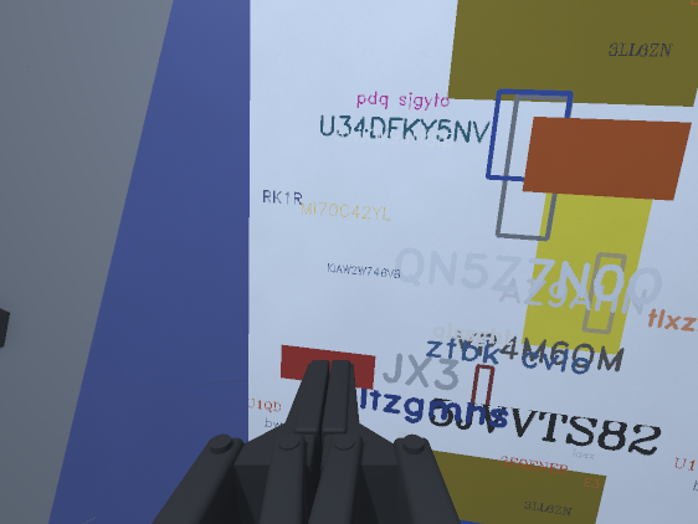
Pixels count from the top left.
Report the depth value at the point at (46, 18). About 39.9 inches.
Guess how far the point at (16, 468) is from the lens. About 51.4 inches.
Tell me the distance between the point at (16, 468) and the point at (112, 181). About 42.6 inches.
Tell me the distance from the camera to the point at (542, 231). About 5.4 inches.
